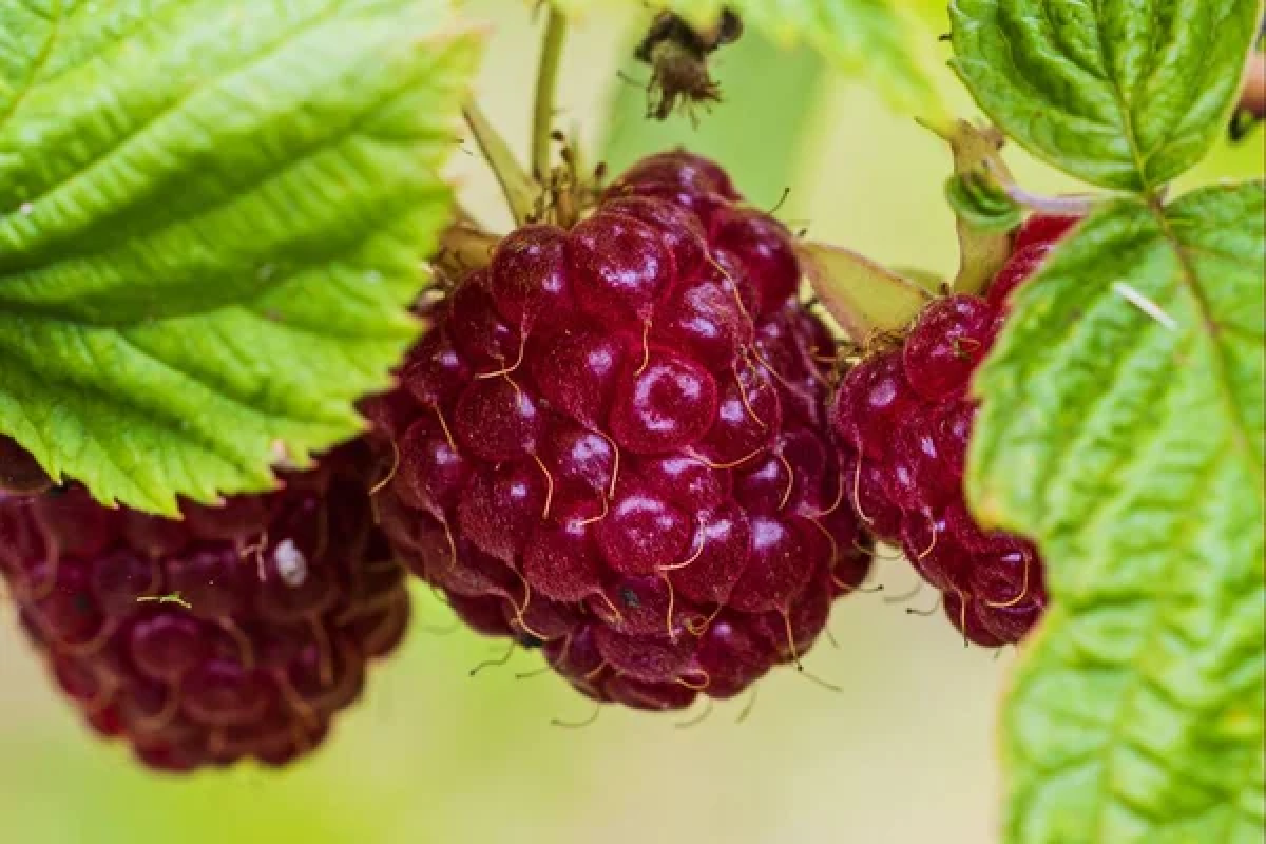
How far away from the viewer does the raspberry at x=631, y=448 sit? about 10.0 centimetres
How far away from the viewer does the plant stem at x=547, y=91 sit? about 11.2 centimetres
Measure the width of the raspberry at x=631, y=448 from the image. about 2.0 centimetres
